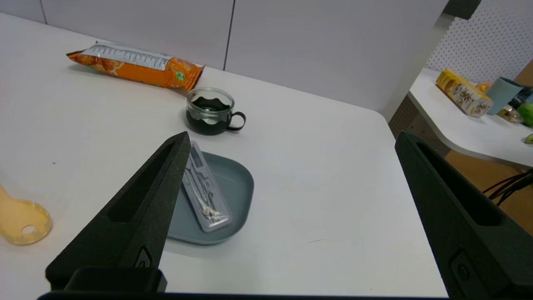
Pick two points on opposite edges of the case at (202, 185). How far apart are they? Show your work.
Physical span ~ 3.6 cm
Edges: (187, 193), (215, 180)
Span in the image = sqrt((215 - 187)**2 + (193 - 180)**2) = 31 px
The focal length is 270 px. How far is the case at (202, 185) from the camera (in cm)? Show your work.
Depth = focal length * physical span / span in the image = 270 * 3.6 / 31 = 31.4 cm
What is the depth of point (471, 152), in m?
0.631
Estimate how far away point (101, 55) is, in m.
0.473
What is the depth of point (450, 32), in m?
0.995
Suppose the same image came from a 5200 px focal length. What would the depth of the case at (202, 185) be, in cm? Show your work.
Depth = focal length * physical span / span in the image = 5200 * 3.6 / 31 = 603.9 cm
